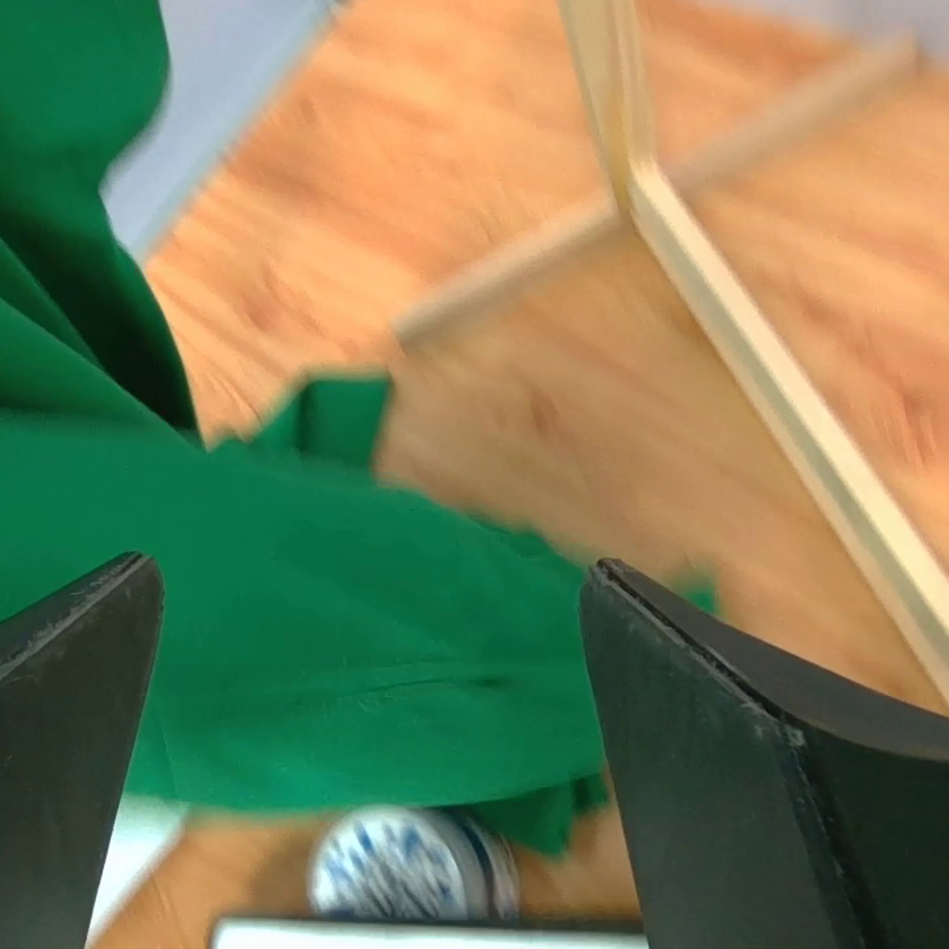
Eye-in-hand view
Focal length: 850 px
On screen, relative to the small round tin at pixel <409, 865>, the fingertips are higher.
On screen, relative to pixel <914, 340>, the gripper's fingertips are lower.
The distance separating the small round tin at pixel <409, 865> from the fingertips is 200 millimetres.
